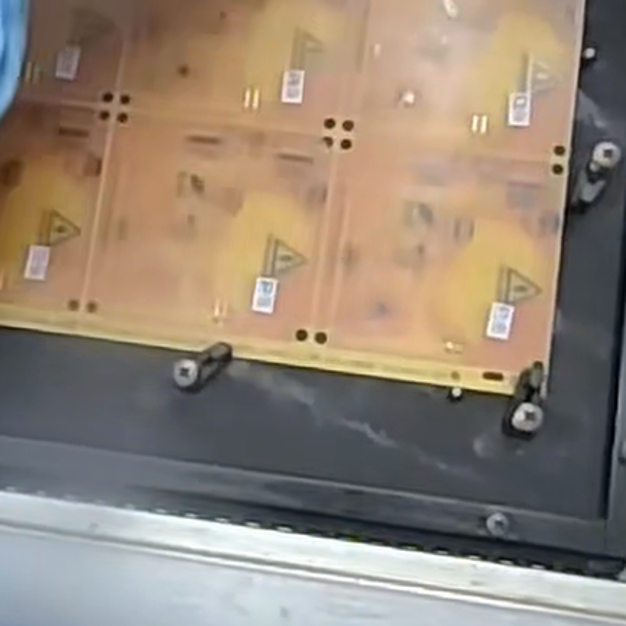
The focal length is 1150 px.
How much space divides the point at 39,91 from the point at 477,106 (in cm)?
13.8

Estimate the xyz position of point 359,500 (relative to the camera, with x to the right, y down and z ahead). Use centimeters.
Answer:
(1.4, 5.6, 34.7)

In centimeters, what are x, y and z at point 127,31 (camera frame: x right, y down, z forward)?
(-5.9, -9.0, 36.2)

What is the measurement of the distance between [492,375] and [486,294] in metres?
0.025

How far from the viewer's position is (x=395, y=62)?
361 millimetres

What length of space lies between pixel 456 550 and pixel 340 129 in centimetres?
13.2

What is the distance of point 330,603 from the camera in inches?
13.13

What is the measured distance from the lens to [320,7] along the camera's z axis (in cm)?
36.4

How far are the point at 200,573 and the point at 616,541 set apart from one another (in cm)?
11.9

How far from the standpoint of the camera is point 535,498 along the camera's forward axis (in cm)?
34.4

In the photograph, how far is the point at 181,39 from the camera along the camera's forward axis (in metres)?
0.362

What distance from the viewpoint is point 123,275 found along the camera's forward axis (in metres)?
0.352

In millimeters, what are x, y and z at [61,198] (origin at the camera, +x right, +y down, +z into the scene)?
(-79, -36, 355)

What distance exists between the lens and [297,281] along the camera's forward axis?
351 millimetres

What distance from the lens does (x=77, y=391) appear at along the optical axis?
13.78 inches

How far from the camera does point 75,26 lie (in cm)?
36.3

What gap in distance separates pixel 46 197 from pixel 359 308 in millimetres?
104

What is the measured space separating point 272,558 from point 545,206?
5.28 inches
